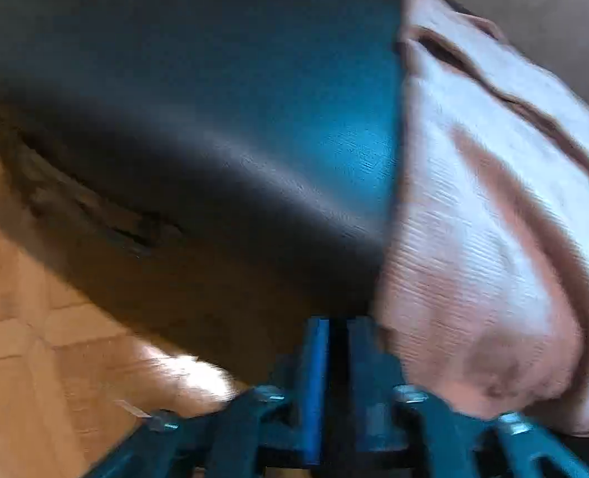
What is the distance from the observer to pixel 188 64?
0.195 meters

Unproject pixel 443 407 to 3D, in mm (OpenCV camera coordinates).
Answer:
(34, 40, 69)

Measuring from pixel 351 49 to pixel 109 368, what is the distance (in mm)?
696

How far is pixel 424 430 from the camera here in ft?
0.203

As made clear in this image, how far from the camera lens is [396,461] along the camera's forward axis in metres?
0.064

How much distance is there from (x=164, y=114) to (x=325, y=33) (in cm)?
16.0

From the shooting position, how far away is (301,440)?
0.067 m

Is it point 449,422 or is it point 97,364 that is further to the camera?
point 97,364

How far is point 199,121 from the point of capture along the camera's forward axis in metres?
0.177

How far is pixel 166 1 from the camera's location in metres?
0.218

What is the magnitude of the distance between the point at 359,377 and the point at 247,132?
0.463ft

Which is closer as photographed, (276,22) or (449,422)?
(449,422)

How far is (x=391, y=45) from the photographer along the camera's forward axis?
0.899 feet

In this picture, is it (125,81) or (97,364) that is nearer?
(125,81)

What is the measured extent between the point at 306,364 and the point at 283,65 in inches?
7.74

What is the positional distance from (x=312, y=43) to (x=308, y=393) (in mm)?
248

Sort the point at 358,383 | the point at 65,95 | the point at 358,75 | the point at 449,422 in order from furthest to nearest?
the point at 358,75 > the point at 65,95 > the point at 358,383 > the point at 449,422

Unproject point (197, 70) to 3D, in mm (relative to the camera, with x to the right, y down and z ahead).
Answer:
(-64, -105, 194)

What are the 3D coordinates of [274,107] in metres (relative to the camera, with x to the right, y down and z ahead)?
(-0.013, -0.078, 0.196)

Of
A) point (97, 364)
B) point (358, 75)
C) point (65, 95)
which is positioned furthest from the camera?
point (97, 364)

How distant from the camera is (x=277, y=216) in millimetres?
176

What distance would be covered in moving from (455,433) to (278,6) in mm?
316

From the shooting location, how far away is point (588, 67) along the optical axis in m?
0.470
